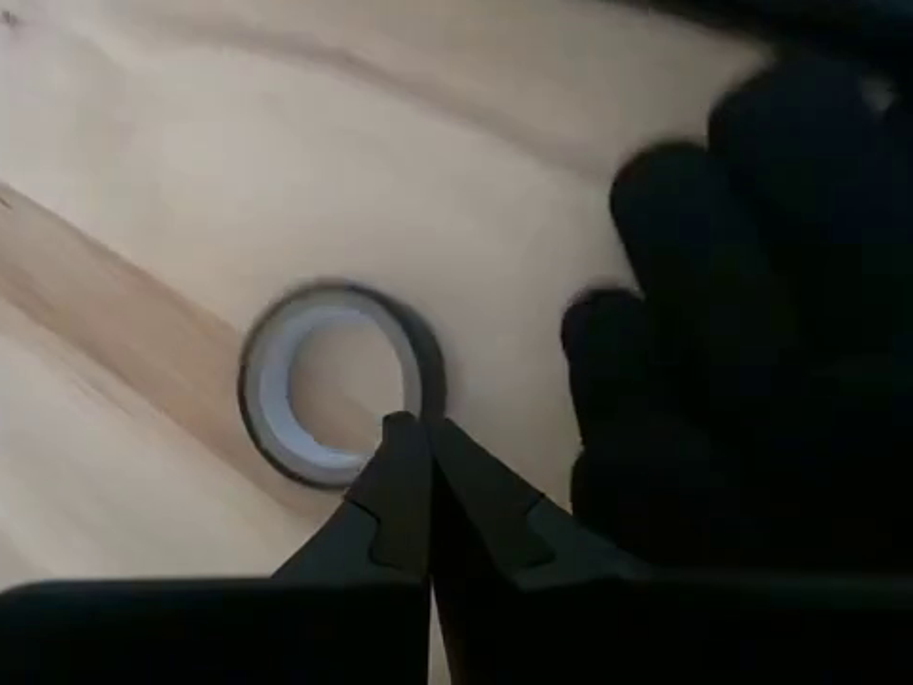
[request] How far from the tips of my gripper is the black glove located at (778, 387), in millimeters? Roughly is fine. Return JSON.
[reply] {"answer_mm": 55}
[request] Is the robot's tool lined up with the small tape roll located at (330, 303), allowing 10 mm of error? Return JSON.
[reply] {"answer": false}
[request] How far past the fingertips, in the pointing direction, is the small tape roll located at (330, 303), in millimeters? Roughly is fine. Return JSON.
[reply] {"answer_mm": 31}
